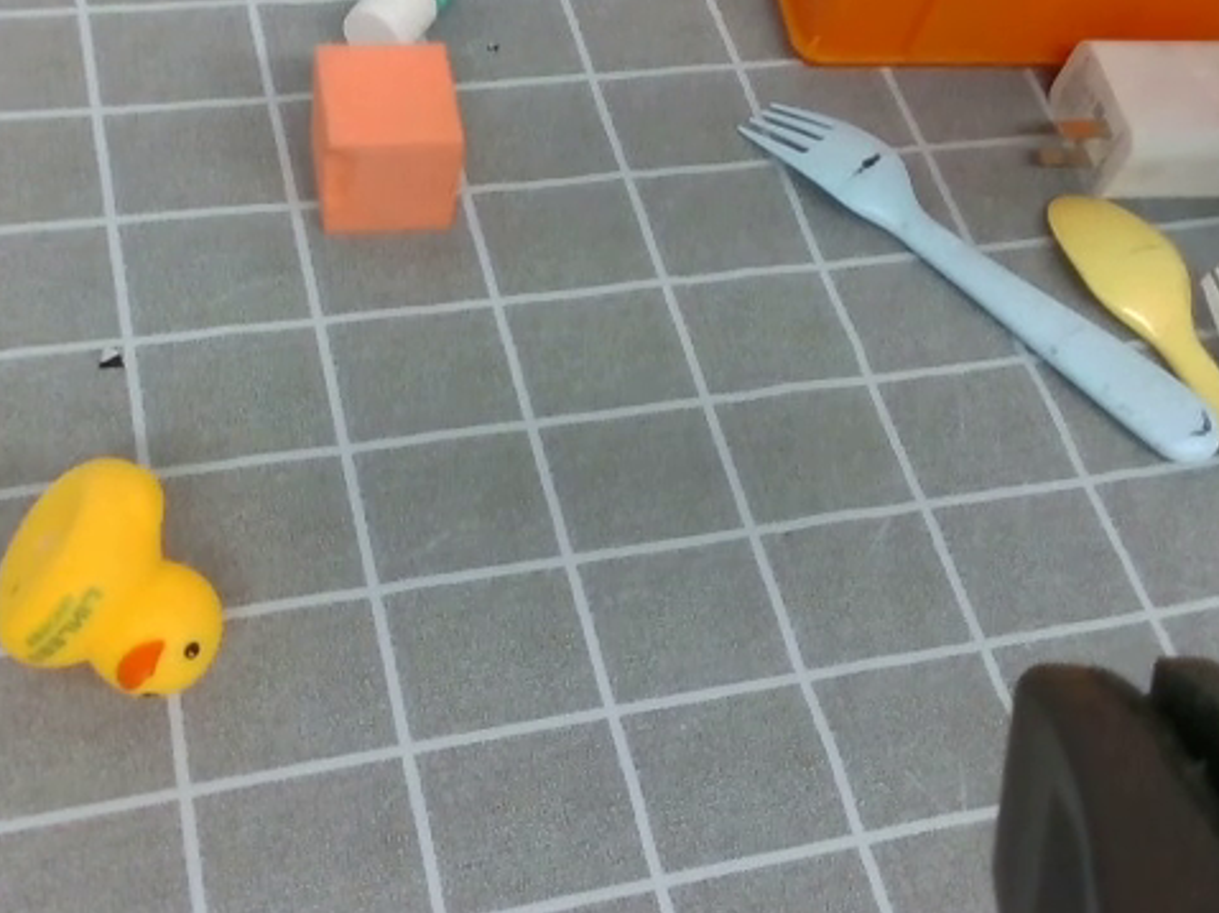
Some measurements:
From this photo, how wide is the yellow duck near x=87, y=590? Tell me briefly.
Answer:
Looks like 1.8 inches.
